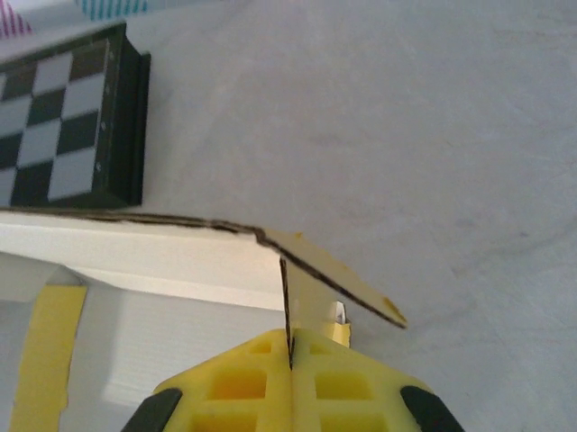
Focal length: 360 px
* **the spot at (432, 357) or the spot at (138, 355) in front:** the spot at (432, 357)
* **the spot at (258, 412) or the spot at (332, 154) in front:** the spot at (258, 412)
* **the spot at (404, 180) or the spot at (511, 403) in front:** the spot at (511, 403)
